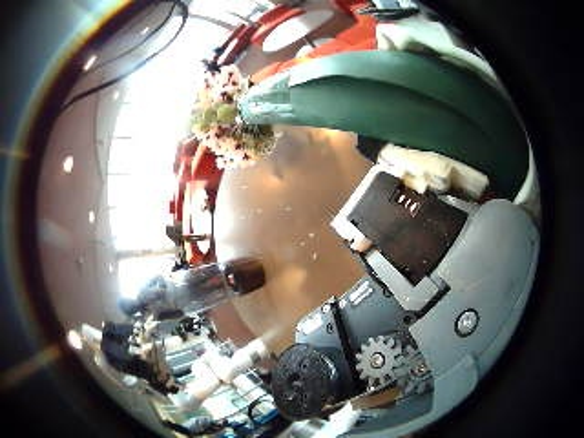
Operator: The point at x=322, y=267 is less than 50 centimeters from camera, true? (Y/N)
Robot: Y.
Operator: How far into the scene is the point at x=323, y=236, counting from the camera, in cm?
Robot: 28.3
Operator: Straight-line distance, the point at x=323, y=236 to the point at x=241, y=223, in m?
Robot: 0.312
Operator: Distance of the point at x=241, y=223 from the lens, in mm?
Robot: 481
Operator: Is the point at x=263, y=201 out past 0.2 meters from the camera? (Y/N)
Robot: Y.
